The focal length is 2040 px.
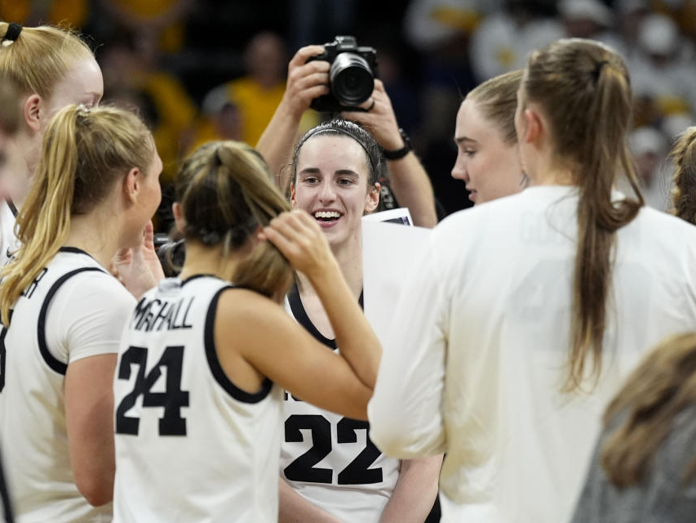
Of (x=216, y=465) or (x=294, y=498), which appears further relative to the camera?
(x=294, y=498)

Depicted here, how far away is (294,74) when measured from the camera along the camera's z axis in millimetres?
5902

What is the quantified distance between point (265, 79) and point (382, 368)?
1024 cm

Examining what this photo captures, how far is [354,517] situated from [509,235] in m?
1.60

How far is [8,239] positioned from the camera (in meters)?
5.36

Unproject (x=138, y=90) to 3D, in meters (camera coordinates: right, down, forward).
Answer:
(-1.36, -1.11, 13.19)

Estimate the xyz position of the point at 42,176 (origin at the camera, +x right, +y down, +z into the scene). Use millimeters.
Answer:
(-682, -190, 4555)

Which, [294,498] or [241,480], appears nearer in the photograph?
[241,480]

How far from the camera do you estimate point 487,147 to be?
4.91 m

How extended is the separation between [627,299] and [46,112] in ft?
8.49

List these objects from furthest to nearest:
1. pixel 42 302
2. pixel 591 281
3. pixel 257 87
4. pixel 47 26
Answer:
pixel 257 87
pixel 47 26
pixel 42 302
pixel 591 281

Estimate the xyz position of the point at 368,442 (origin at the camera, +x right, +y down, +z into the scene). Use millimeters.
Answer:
(52, 459, 5180)

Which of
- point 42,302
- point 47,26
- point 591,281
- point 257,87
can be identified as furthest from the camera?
point 257,87

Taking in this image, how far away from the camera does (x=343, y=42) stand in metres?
6.02

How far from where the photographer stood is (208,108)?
14.1 metres

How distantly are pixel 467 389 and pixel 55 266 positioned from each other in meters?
1.10

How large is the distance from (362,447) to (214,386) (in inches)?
55.7

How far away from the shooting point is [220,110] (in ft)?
43.8

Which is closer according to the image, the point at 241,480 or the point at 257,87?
the point at 241,480

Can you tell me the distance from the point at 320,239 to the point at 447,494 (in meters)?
0.56

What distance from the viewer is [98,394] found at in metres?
4.24

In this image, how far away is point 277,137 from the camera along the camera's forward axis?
5921 millimetres

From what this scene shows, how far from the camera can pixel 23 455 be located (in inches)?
173
